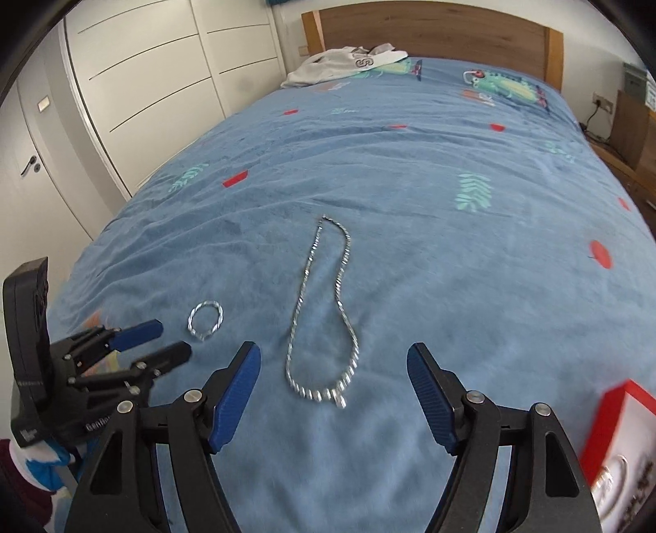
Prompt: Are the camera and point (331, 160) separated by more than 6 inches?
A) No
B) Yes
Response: B) Yes

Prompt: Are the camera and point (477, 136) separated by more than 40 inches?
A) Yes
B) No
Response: B) No

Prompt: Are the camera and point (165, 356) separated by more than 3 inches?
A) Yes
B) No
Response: A) Yes

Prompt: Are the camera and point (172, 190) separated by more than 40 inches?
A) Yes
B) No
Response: B) No

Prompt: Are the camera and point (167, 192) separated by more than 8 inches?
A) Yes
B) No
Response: A) Yes

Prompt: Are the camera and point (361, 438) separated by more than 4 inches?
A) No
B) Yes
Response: B) Yes

